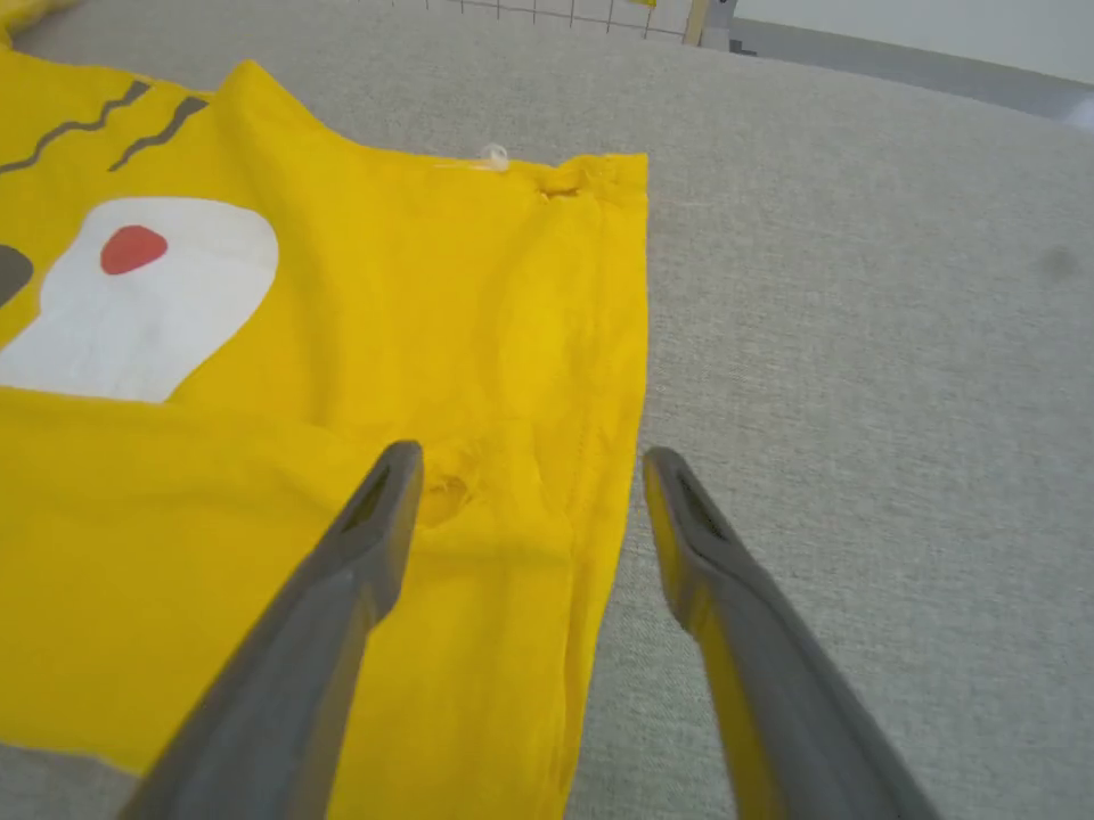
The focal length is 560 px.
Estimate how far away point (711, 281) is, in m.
0.201
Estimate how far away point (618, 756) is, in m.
0.135
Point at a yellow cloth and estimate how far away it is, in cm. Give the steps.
Position in the image: (264, 297)
Endpoints: (101, 756), (254, 65)
Size in pixels = sqrt((254 - 101)^2 + (756 - 65)^2) = 708 px
True size ≈ 21.6 cm
Distance from the camera = focal length * true size / size in pixels = 560 * 21.6 / 708 = 17.1 cm
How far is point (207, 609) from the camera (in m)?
0.141
